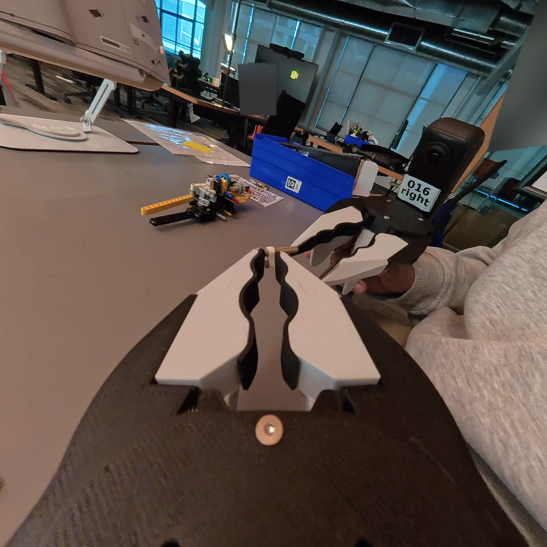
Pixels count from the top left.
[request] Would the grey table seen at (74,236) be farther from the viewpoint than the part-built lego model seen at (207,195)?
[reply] no
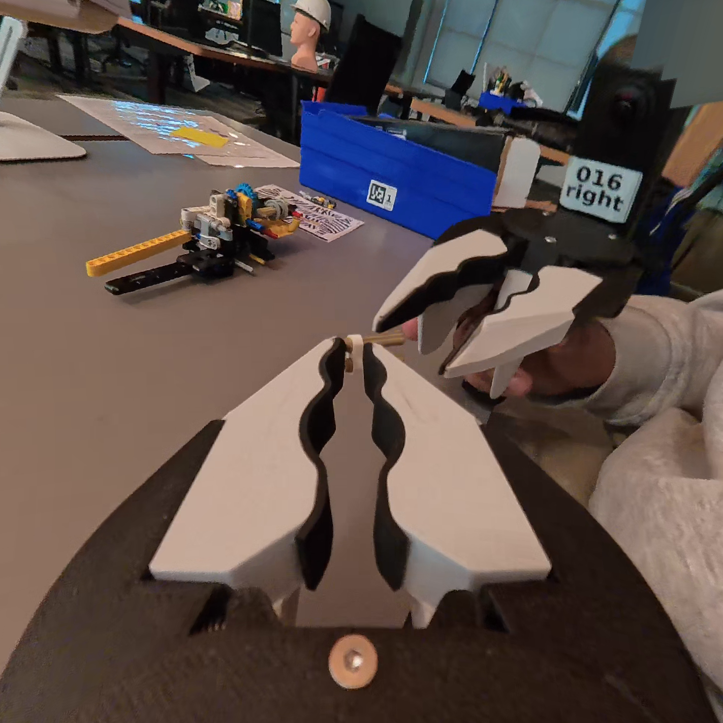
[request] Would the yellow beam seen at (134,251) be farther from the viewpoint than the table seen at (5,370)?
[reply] yes
